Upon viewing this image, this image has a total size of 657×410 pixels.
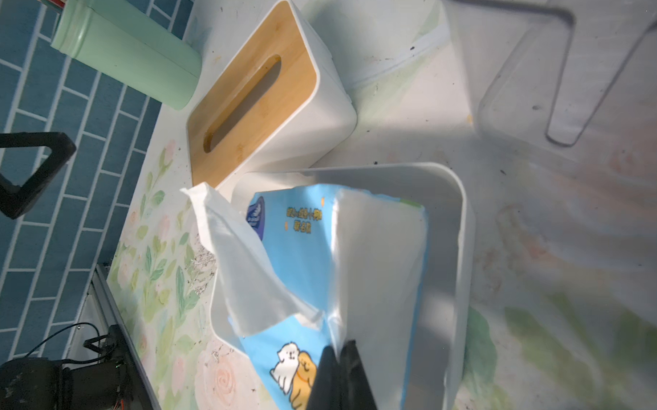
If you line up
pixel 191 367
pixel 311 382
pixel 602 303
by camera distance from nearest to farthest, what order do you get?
pixel 311 382
pixel 602 303
pixel 191 367

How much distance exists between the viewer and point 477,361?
14.0 centimetres

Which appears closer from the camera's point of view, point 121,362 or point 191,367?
point 191,367

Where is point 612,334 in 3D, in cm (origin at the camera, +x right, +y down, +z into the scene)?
(13.8, 5.9, 11.3)

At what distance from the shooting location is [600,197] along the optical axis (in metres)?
0.12

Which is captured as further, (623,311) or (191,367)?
(191,367)

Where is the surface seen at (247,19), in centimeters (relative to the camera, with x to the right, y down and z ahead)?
(-12.2, -26.4, 38.8)

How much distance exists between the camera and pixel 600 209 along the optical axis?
124mm

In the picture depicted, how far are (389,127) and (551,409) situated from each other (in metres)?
0.19

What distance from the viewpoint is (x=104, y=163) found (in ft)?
1.81

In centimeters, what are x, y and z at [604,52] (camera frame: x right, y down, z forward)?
(15.4, -8.0, 13.7)

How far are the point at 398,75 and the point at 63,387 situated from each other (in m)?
0.55

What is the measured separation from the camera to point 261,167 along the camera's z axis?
228 mm

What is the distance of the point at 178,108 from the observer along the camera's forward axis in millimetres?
467

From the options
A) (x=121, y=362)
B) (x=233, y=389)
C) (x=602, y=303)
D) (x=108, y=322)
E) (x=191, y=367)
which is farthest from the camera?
(x=108, y=322)

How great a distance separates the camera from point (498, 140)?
15.7 centimetres

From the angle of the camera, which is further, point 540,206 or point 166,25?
point 166,25

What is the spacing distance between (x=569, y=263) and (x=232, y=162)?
0.25m

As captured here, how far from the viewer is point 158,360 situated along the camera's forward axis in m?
0.35

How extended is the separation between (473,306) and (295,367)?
0.371 feet

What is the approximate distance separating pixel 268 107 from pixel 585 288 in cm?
23.6

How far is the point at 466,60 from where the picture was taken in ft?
0.59

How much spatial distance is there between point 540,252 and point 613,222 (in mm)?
34
